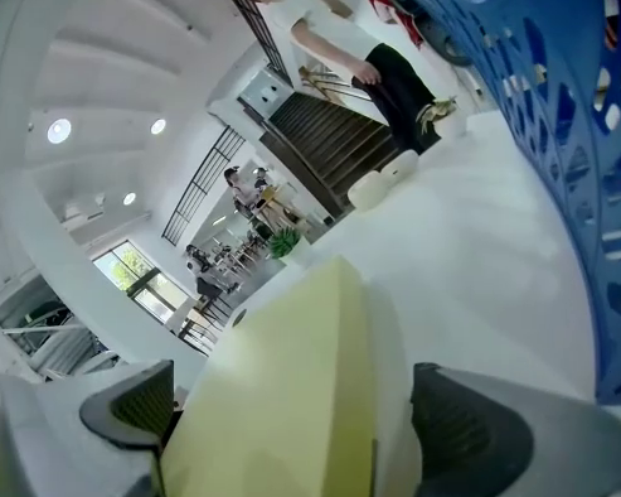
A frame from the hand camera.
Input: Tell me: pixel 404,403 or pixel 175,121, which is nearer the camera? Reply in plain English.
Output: It looks like pixel 404,403 is nearer.
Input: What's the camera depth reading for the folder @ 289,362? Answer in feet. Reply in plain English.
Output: Roughly 0.4 ft.
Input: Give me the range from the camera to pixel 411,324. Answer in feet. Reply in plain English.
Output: Approximately 0.4 ft.
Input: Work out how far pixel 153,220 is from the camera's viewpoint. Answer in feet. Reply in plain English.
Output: The depth is 21.1 ft.
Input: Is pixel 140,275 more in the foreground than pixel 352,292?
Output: No.
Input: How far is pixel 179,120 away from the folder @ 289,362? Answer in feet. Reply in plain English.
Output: Just about 26.4 ft.
